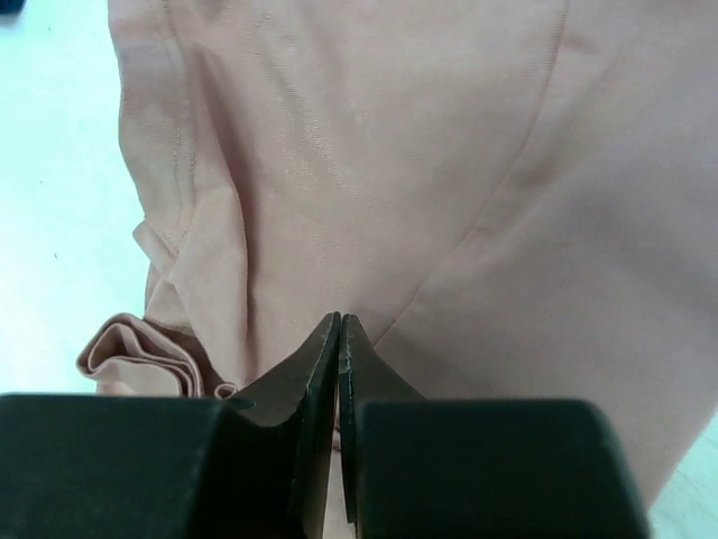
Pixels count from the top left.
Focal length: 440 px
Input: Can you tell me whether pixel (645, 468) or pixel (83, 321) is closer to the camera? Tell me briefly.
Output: The nearer to the camera, of pixel (645, 468) and pixel (83, 321), is pixel (645, 468).
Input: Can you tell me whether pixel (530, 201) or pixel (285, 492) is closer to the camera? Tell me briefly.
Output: The nearer to the camera, of pixel (530, 201) and pixel (285, 492), is pixel (285, 492).
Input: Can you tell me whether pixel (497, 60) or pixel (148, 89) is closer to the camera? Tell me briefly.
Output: The nearer to the camera, of pixel (497, 60) and pixel (148, 89), is pixel (497, 60).
